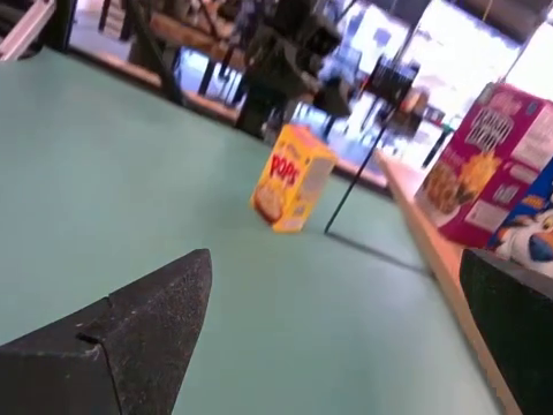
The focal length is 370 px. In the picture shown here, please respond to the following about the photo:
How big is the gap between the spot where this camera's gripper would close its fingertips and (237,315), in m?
0.256

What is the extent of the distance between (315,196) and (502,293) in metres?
0.394

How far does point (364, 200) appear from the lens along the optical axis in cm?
74.3

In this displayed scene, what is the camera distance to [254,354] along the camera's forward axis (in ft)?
1.027

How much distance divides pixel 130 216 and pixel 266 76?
0.792 ft

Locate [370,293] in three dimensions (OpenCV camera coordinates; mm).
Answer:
(116, 105, 461)

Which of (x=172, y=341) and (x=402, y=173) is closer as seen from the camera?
(x=172, y=341)

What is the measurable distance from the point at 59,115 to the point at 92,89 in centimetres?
13.1

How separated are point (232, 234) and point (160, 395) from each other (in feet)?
1.221

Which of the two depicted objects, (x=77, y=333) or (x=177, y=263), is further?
(x=177, y=263)

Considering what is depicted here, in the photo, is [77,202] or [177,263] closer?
[177,263]

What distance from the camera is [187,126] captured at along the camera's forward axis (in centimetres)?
68.5

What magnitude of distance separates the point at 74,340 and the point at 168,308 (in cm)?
2.3

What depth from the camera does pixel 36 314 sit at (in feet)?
0.898

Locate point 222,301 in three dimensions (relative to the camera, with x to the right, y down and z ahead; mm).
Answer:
(-47, 84, 352)

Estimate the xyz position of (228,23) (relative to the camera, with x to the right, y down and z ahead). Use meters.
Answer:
(-0.097, -0.380, 0.799)

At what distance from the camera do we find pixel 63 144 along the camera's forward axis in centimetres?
47.1

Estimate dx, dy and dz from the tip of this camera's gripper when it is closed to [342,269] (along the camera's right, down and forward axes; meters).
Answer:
(0.062, 0.061, 0.377)

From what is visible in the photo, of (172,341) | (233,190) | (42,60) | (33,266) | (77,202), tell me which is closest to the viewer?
(172,341)

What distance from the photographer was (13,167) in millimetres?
398

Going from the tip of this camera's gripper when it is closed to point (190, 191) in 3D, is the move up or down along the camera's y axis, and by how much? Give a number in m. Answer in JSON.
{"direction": "up", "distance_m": 0.037}

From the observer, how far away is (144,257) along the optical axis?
36.2 cm

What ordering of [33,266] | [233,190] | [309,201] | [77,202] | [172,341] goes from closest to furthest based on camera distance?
[172,341], [33,266], [77,202], [309,201], [233,190]

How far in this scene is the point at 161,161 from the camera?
0.535m

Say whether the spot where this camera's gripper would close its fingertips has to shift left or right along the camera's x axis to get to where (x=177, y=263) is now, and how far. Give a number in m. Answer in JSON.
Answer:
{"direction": "left", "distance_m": 0.048}

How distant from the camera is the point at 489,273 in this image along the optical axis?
90 mm

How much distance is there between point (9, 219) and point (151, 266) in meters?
0.116
